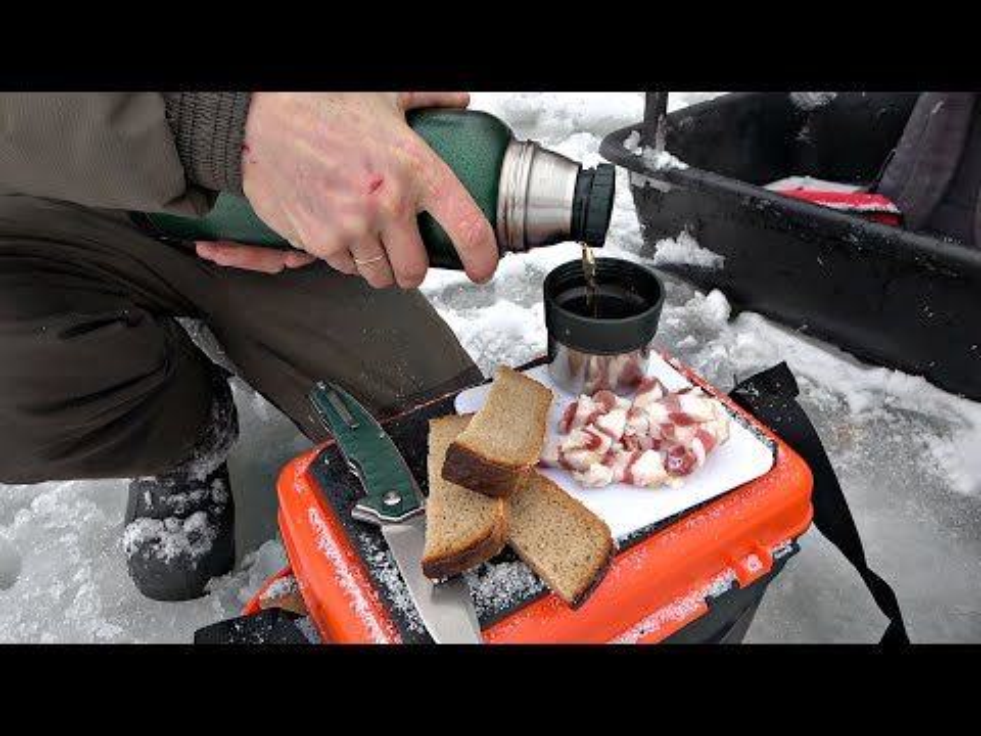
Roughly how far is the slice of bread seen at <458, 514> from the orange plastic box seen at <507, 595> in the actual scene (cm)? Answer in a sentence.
The slice of bread seen at <458, 514> and the orange plastic box seen at <507, 595> are 6.0 centimeters apart.
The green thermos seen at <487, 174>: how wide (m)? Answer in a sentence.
The green thermos seen at <487, 174> measures 0.103 meters across.
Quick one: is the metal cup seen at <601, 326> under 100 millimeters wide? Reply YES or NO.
YES
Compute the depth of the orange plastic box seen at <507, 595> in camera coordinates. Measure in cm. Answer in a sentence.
The distance from the camera to the orange plastic box seen at <507, 595> is 76.0 centimeters.
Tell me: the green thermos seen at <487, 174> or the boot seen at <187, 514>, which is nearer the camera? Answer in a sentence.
Comparing the green thermos seen at <487, 174> and the boot seen at <187, 514>, the smaller distance from the camera belongs to the green thermos.
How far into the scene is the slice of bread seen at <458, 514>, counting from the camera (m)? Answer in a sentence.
In this image, the depth of the slice of bread seen at <458, 514> is roughly 0.767 meters.
